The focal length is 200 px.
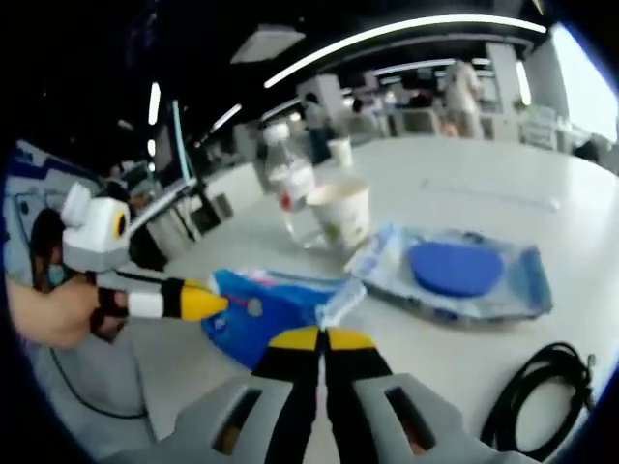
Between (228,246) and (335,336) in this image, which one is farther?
(228,246)

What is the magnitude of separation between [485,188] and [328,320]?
0.389 meters

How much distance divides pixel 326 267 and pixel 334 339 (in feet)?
0.556

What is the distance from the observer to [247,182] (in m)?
1.891

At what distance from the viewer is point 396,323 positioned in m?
0.160

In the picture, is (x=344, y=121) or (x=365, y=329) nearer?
(x=365, y=329)

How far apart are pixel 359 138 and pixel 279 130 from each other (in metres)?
2.819

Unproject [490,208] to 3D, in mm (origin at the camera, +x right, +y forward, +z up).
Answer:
(273, 241, 44)

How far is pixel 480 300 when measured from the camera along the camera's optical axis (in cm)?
13.3

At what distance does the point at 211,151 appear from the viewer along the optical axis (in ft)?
13.402

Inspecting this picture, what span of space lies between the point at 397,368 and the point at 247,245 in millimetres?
327

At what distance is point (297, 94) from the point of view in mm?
4231

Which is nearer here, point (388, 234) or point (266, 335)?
point (266, 335)

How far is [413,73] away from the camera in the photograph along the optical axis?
2.103 meters

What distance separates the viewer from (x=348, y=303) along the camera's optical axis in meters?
0.132

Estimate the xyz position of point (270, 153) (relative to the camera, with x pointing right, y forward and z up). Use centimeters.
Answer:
(-6.3, 24.7, 10.8)

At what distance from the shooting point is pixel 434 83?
196.9cm

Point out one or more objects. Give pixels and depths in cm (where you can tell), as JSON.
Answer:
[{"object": "packet", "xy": [266, 310], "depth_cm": 15.8}, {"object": "bottle", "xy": [289, 186], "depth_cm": 25.0}, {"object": "black cable", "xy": [540, 392]}]
